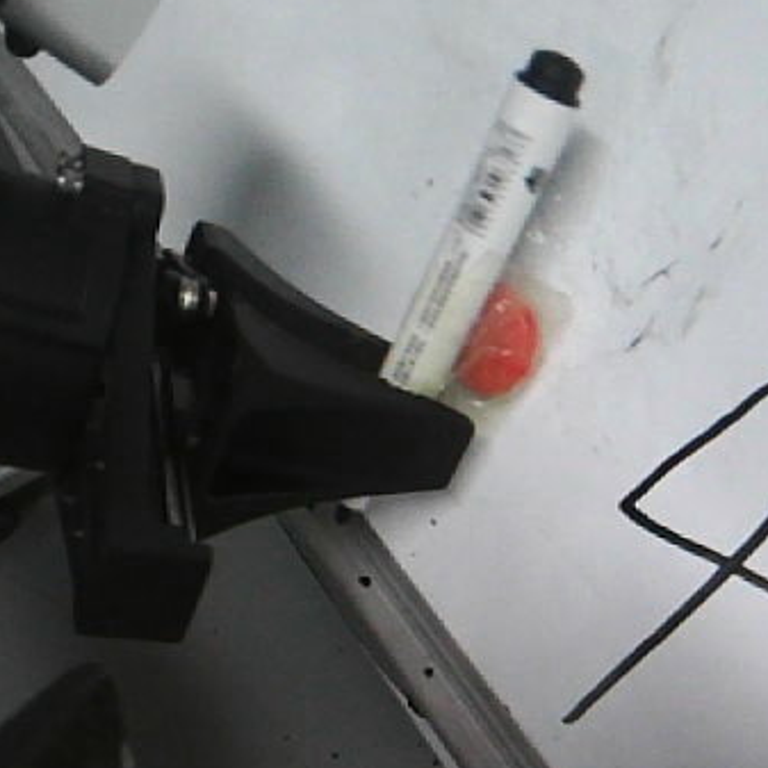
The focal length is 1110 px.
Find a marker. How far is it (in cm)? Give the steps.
Location: (520, 153)
Edge pixels: (456, 210), (518, 238)
Span in pixels = √((518 - 456)² + (238 - 210)²) = 68 px
True span ≈ 1.6 cm
Distance from the camera = focal length × true span / span in pixels = 1110 × 1.6 / 68 = 26.1 cm
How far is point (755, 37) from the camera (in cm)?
24.3
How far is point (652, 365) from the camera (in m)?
0.26
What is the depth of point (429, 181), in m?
0.30
